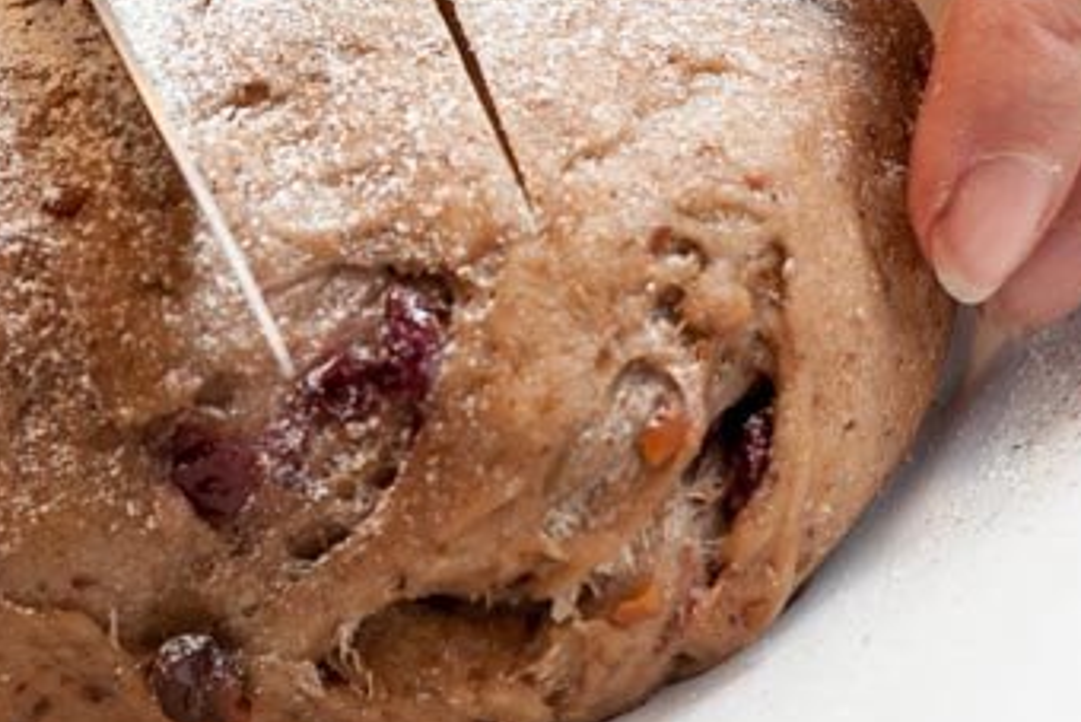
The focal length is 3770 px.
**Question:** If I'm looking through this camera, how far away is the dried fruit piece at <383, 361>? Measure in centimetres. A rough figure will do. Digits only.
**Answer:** 29

